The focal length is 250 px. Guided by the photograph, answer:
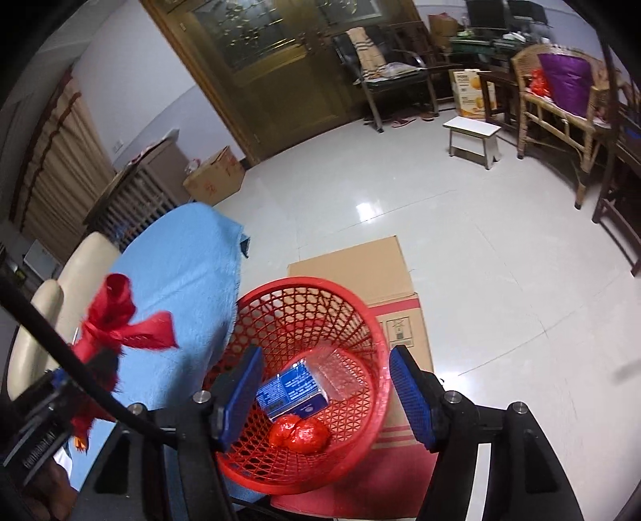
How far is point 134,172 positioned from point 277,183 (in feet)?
4.21

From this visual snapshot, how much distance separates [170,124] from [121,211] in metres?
1.00

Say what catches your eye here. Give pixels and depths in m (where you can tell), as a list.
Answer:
- wicker chair [561,100]
- white stool [474,132]: 0.937 m
- red crumpled wrapper [301,434]: 0.265 m
- cardboard box [216,176]: 1.926 m
- clear plastic tray [336,372]
- blue tablecloth [188,261]: 0.352 m

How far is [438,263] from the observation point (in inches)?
34.19

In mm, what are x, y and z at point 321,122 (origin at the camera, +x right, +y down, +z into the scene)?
(-29, -1620, 2120)

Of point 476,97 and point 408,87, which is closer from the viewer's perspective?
point 476,97

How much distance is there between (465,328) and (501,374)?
199mm

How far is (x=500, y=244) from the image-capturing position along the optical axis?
0.78m

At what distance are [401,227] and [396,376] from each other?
1036mm

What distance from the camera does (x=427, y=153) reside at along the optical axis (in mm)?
1306

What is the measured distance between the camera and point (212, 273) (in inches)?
11.89

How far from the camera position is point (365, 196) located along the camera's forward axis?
127.9 cm

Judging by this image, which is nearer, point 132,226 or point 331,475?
point 331,475

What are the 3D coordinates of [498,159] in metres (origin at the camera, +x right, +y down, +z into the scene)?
(1.024, -0.721, 1.039)

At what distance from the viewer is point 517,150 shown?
3.357 ft

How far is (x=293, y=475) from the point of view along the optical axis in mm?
186

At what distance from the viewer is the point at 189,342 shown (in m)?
0.24

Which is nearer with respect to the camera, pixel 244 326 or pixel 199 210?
pixel 244 326
